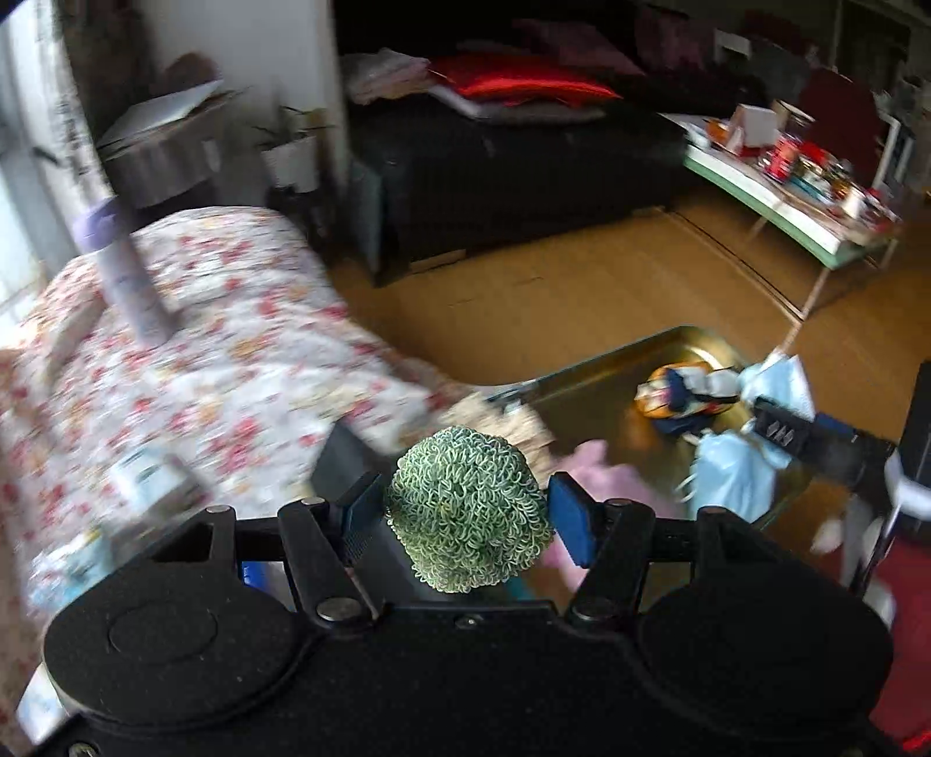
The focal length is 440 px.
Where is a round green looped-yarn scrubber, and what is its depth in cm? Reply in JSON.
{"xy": [464, 498], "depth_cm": 12.4}
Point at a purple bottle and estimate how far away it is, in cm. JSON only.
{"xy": [121, 277], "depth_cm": 33.2}
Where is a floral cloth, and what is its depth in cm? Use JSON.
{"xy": [266, 358], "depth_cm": 38.0}
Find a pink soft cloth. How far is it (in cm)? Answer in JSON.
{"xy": [606, 482], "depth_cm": 25.5}
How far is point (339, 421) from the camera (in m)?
0.263
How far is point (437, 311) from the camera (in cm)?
99.4
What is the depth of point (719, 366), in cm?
37.5
